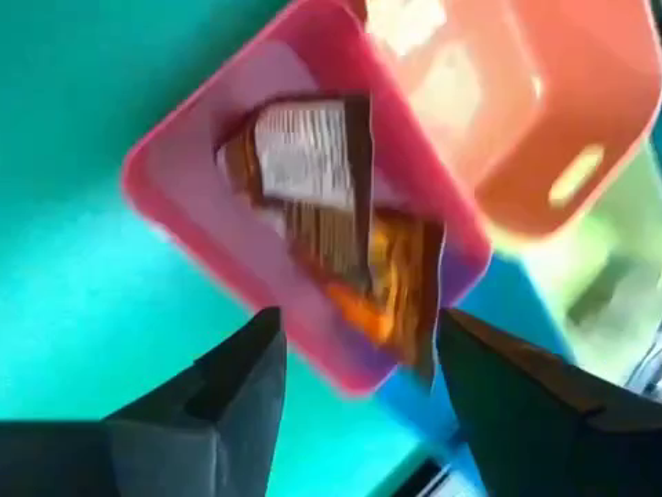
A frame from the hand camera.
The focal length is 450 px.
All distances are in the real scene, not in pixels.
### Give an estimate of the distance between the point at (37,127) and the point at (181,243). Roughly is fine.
Roughly 4 inches in a straight line.

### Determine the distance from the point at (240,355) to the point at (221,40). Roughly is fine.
It comes to 8 inches.

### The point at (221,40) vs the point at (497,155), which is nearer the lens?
Going with the point at (221,40).

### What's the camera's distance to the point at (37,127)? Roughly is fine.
It's roughly 8 inches from the lens.

